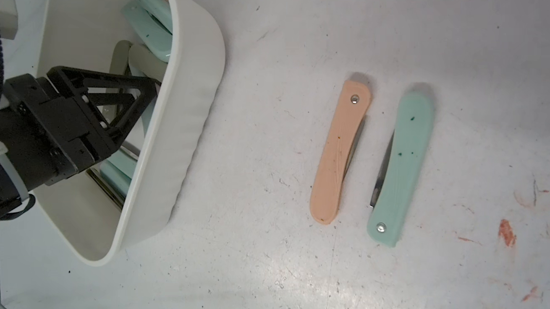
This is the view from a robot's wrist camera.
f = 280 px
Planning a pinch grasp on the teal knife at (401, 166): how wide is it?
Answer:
Something like 24 mm.
